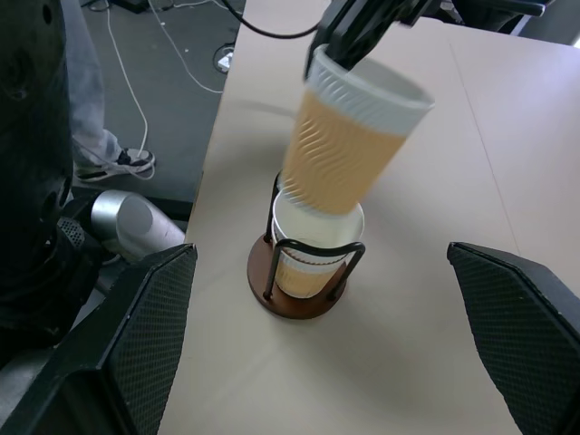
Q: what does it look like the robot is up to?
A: it looks like paper cups are being stacked in, or taken out of, a small holder.
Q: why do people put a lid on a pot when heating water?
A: the lid traps heat and steam, so the water boils faster.
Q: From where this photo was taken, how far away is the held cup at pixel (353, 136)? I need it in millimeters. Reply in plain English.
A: From the lens, the held cup at pixel (353, 136) is about 183 millimeters away.
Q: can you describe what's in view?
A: a black gripper is holding a tan and white paper cup tilted over a similar one, which sits in a dark wire holder with a round brown base on a pale table. two dark textured fingers stick in from the bottom corners. off to the left there's a grey floor with cables and someone's leg and shoe.
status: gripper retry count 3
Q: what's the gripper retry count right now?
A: 3 retries
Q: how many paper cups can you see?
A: there are two paper cups.
